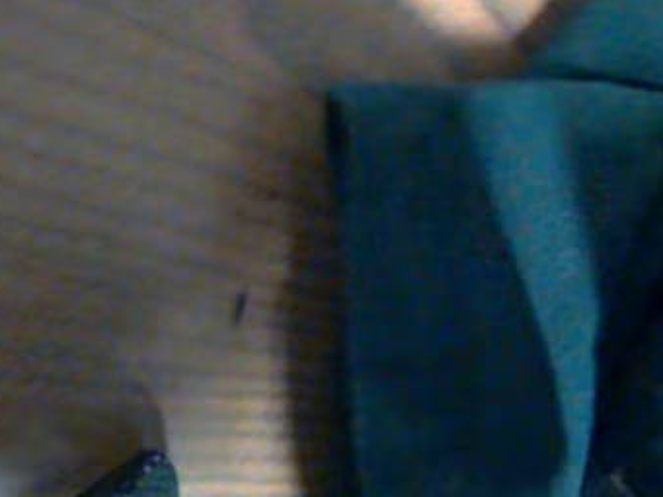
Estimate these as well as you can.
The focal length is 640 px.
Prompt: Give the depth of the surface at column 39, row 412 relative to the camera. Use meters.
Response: 0.089 m

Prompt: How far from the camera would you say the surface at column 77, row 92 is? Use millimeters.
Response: 84 mm

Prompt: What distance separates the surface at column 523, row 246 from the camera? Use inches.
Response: 5.1 in

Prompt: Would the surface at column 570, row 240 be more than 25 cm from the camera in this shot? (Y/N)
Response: N

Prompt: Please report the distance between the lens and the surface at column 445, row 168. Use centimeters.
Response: 12.1 cm

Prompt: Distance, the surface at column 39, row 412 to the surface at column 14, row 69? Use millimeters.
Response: 45 mm

